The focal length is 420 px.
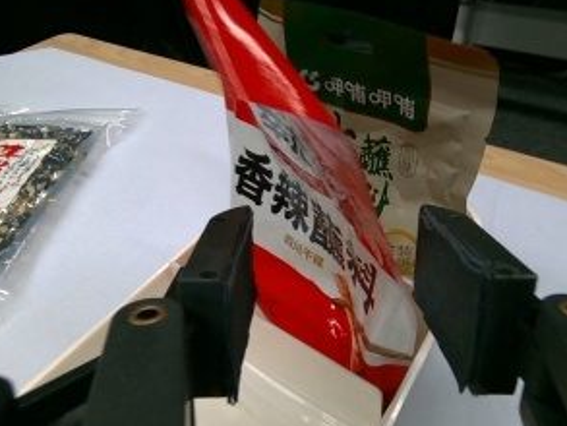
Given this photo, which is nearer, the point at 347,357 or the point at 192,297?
the point at 192,297

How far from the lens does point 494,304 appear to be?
70 millimetres

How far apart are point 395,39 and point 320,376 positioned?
6.14 inches

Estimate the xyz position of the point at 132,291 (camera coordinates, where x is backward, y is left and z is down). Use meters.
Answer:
(-0.291, 0.102, 0.053)

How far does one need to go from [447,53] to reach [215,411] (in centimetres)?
20.5

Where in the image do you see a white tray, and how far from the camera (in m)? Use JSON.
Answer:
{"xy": [297, 399], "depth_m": 0.222}

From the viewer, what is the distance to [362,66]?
0.594ft

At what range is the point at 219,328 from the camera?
7.2 centimetres

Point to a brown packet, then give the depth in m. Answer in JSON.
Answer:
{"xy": [417, 122], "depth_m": 0.181}

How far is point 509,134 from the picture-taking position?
1515mm

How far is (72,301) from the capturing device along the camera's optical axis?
11.35 inches

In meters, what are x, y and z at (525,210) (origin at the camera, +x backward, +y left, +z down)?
(-0.323, -0.191, -0.002)

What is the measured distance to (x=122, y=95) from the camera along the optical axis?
1.612 ft

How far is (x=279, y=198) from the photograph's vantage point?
0.683ft

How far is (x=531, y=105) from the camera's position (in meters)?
1.644

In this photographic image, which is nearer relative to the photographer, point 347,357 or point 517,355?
point 517,355

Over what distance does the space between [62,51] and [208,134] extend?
332 millimetres

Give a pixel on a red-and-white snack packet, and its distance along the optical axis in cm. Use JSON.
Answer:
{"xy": [306, 217], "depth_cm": 19.3}

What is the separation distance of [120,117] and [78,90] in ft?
0.394

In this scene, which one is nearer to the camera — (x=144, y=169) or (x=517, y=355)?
(x=517, y=355)
